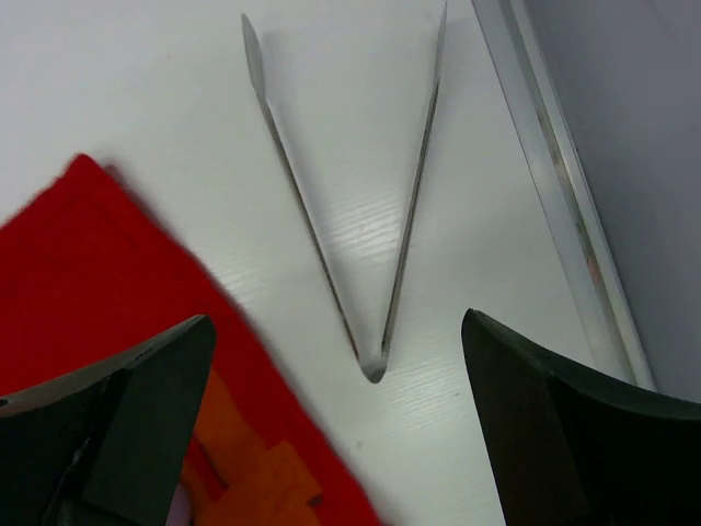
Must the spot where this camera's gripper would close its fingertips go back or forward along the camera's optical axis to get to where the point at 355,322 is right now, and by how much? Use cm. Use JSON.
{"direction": "forward", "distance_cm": 17.8}

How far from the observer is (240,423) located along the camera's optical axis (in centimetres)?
31.7

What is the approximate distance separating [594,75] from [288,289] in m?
0.277

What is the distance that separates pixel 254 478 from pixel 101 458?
26.3cm

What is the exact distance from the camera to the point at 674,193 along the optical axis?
0.287 m

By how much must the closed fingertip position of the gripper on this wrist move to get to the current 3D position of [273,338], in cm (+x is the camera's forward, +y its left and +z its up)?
(17.5, 5.4, -3.5)

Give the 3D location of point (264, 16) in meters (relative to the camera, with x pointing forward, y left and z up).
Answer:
(0.328, 0.067, 0.190)

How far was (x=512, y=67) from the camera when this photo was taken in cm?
34.1

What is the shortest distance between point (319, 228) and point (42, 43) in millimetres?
250

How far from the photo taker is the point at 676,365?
343 millimetres

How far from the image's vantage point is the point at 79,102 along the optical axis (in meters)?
0.322

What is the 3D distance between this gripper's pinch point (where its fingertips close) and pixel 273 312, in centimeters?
18.4

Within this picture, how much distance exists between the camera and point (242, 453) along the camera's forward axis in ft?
1.040

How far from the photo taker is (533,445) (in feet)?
0.302

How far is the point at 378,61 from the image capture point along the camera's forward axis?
0.330 m

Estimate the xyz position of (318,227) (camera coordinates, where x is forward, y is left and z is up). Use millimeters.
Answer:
(327, 26, 29)

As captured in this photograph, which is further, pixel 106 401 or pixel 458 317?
pixel 458 317

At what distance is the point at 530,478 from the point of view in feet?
0.307

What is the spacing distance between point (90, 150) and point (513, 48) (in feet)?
1.115

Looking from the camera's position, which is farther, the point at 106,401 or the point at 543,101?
the point at 543,101

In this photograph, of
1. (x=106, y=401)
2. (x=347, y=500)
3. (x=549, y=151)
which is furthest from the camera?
(x=549, y=151)

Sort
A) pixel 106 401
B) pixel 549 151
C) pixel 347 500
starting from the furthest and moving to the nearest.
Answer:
1. pixel 549 151
2. pixel 347 500
3. pixel 106 401

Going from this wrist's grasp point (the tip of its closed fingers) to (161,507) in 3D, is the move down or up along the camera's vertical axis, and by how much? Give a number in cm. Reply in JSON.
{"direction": "down", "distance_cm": 4.2}

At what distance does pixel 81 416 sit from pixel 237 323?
24.5cm

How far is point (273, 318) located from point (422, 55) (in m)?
0.231

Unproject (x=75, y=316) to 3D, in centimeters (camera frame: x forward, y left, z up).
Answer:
(31.5, 20.4, -3.7)

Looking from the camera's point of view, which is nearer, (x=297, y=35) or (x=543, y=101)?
(x=297, y=35)
